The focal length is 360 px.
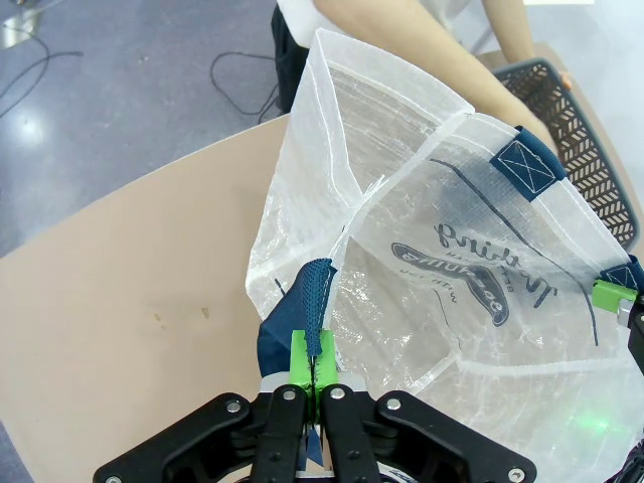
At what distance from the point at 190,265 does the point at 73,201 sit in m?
1.153

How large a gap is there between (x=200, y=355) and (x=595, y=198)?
56.6 cm

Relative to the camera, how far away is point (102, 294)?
0.398 m

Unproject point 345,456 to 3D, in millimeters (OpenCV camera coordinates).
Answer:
(8, 50, 79)

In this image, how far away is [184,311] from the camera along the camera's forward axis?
410 millimetres

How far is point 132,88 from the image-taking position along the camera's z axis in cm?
134.5

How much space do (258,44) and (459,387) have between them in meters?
1.576

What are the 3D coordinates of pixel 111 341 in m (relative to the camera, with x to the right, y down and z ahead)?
(-0.248, 0.113, 0.389)

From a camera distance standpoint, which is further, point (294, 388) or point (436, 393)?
point (436, 393)

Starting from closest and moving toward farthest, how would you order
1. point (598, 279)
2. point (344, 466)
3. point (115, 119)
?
point (344, 466) < point (598, 279) < point (115, 119)

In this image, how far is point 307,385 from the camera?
115mm

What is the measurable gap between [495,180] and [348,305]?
0.258 m

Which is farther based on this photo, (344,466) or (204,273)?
(204,273)

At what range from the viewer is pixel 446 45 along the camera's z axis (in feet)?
1.058

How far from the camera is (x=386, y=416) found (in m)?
0.095

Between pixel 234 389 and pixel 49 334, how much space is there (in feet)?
0.842

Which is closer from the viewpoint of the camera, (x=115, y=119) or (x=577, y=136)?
(x=577, y=136)

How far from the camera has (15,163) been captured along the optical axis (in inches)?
47.55

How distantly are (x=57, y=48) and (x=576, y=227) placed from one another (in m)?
2.145

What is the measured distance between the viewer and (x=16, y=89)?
1.271m

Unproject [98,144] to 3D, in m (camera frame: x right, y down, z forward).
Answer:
(-0.890, -0.432, 1.278)

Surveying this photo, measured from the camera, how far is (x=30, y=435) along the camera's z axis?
343 millimetres

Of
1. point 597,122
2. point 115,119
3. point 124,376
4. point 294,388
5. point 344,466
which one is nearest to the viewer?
point 344,466
